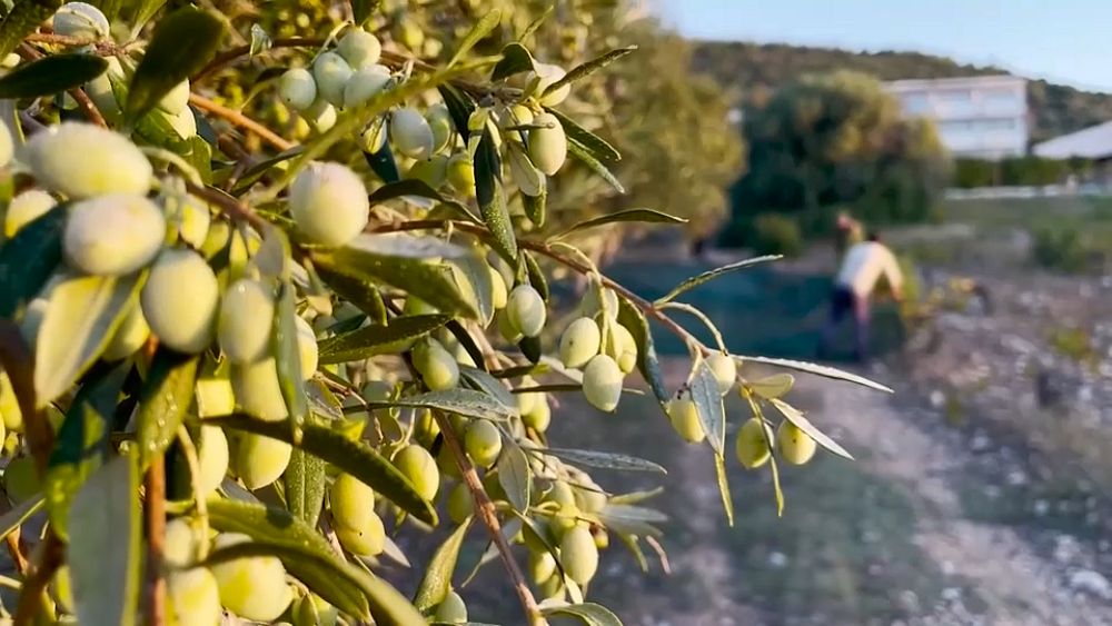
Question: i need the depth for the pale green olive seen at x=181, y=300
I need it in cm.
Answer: 33

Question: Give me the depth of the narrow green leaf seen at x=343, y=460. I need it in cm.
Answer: 34

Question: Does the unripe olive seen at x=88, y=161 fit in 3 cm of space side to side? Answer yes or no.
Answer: yes

